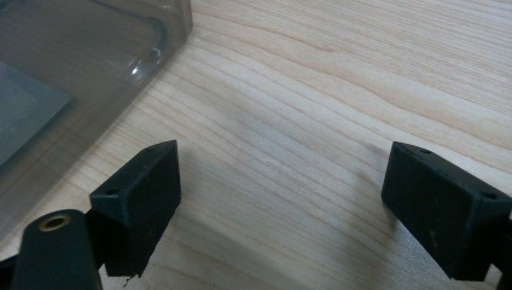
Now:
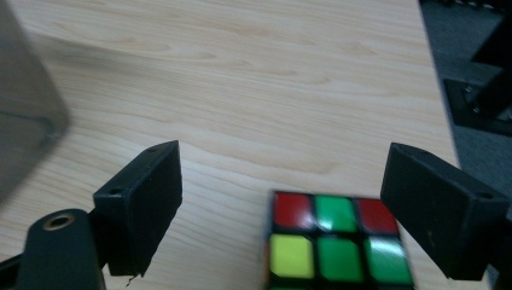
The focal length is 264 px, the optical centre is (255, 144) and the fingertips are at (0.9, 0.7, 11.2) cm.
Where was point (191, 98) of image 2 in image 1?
[357, 20]
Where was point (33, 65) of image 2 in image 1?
out of view
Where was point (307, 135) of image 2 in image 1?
out of view
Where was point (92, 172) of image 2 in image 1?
[219, 104]
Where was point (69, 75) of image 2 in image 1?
out of view
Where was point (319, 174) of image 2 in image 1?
out of view
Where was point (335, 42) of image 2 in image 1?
out of view
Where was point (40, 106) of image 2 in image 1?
[150, 3]
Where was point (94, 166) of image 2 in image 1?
[222, 96]
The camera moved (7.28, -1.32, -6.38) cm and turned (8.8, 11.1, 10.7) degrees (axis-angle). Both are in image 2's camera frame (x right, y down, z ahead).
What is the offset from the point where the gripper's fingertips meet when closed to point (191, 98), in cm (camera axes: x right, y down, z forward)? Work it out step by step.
Same point in image 1: (357, 20)
Lens distortion: small
With the camera's turn undone = (357, 20) rotated by (-8.8, -11.1, -10.7) degrees = (279, 60)
Disparity in x = 279 − 191 = 88 px
Pixels from centre = 279 − 255 = 24 px
Depth = (focal length × move right − pixels from centre × move ahead) ÷ disparity = (264 × 7.28 − 24 × (-6.38)) ÷ 88 = (1921.92 − (-153.12)) ÷ 88 = 2075.04 ÷ 88 = 23.6 cm
Right of the camera = (x − centre x) × depth ÷ focal length = (191 − 255) × 23.6 ÷ 264 = -5.7 cm
Down from the camera = (y − centre y) × depth ÷ focal length = (98 − 144) × 23.6 ÷ 264 = -4.1 cm
Offset = (right, down, depth) − fingertips = (-5.7, -4.1, 23.6) − (0.9, 0.7, 11.2) = (-6.6, -4.8, 12.4) cm
Between the fingers? no
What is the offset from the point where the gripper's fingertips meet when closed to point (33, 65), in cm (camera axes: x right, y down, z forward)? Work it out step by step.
Same point in image 1: out of view, so can't triangulate
Depth ≈ 17.1 cm
Right of the camera ≈ -14.6 cm
Down from the camera ≈ -5.2 cm
Offset = (right, down, depth) − fingertips = (-14.6, -5.2, 17.1) − (0.9, 0.7, 11.2) = (-15.5, -5.9, 5.9) cm
Between the fingers? no
